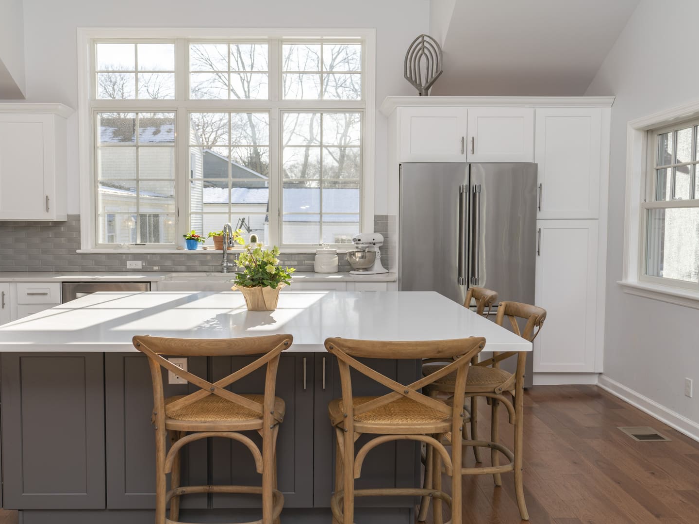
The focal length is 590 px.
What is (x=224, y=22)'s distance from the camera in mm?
5209

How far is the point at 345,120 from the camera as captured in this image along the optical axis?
17.8 feet

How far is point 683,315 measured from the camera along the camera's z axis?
391 cm

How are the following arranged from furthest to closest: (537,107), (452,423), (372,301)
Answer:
(537,107) → (372,301) → (452,423)

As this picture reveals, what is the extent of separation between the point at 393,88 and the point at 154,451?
3.94 m

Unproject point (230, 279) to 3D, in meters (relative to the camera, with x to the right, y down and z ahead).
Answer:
(-0.98, 0.15, 4.79)

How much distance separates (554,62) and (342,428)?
4.05m

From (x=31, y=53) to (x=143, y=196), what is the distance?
157 cm

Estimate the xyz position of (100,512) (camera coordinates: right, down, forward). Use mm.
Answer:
(-1058, 1064, 2452)

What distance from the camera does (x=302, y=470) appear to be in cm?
247

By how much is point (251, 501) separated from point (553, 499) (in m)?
1.46

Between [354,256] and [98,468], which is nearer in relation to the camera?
[98,468]

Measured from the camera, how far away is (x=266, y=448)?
2.09 metres

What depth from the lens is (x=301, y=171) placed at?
5.44m

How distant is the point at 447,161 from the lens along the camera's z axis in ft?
15.5

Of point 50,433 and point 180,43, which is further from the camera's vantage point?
point 180,43

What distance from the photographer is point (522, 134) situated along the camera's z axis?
4.77 meters

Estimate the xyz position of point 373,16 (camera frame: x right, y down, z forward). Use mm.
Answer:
(210, -2195, 5287)

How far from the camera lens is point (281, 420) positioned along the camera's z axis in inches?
87.3

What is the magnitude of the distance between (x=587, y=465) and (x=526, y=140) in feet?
8.35

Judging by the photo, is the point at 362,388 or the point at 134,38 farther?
the point at 134,38

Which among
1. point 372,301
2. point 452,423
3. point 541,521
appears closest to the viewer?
point 452,423

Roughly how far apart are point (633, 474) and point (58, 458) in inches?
112
